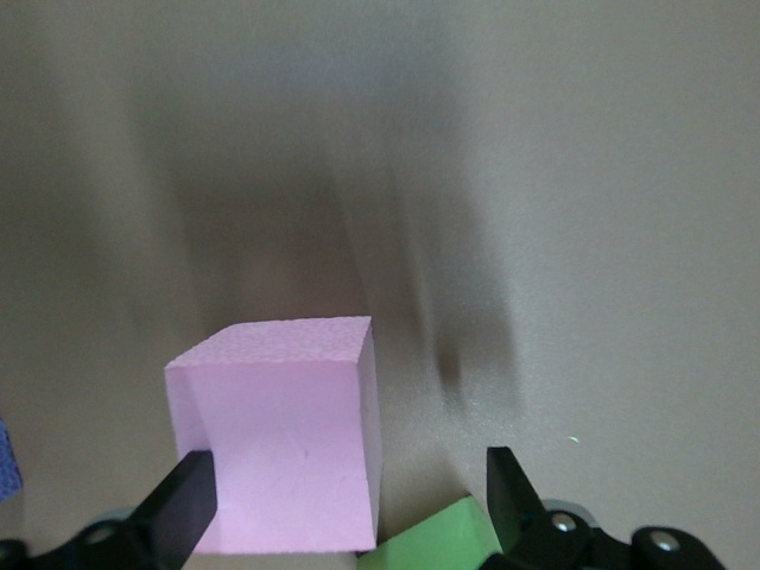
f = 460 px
fingertip offset to the light pink block located at (284, 434): Left 1 inch, up 1 inch, back 1 inch.
the green block located at (432, 537) left-right relation to gripper: Right.
hand-cam up/down offset from the gripper axis to the green block located at (432, 537): Down 2 inches.
